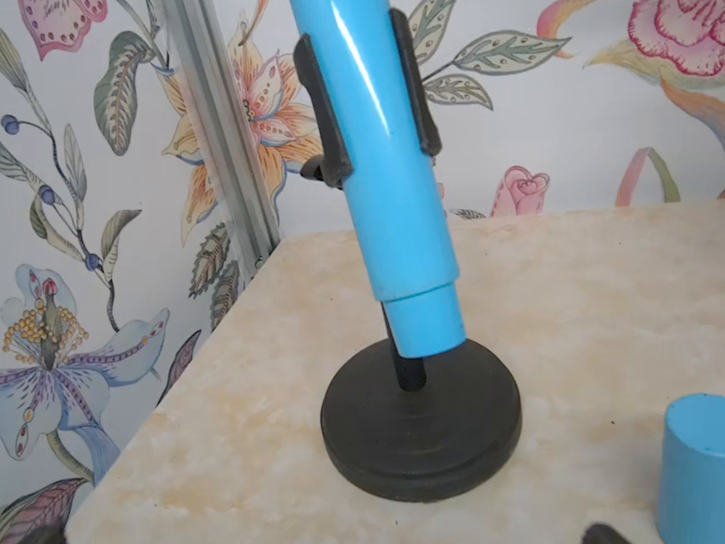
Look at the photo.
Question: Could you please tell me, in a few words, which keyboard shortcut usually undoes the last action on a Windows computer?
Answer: Ctrl + Z

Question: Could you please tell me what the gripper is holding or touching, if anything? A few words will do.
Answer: Nothing

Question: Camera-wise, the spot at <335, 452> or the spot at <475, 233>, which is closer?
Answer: spot at <335, 452>

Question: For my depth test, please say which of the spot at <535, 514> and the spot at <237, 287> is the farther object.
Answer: spot at <237, 287>

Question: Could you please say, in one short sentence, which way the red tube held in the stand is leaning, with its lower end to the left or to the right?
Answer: The tube is actually light blue, and its lower end is to the right.

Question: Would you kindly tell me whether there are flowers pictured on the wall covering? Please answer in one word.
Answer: Yes

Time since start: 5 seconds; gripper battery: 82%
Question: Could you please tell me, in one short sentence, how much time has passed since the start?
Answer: 5 seconds have passed since the start.

